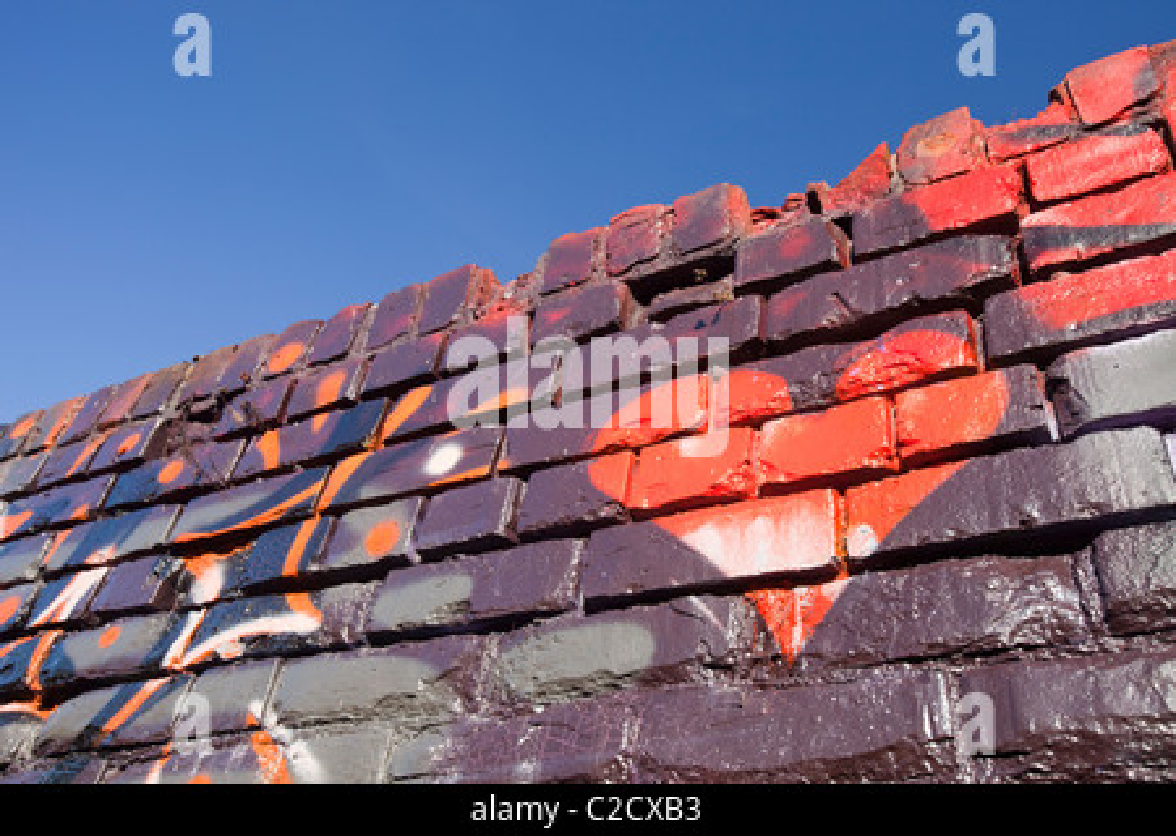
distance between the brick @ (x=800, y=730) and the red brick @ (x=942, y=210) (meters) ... 0.52
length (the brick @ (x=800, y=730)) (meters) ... 0.24
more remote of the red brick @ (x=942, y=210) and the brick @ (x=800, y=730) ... red brick
